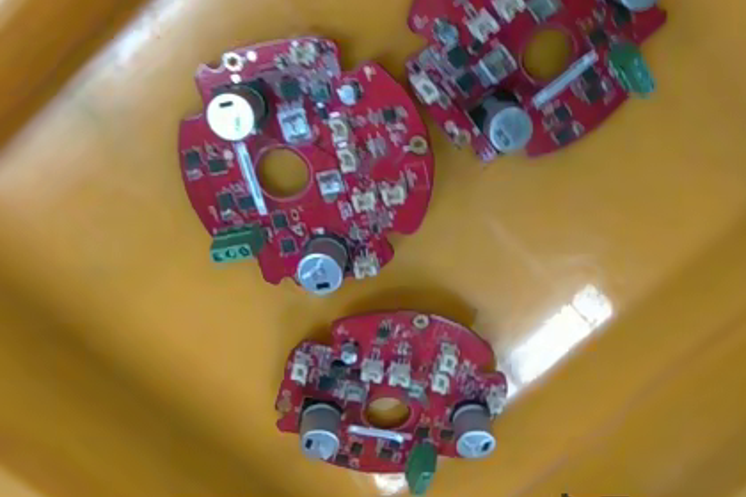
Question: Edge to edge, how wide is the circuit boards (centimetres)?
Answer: 9.0 centimeters

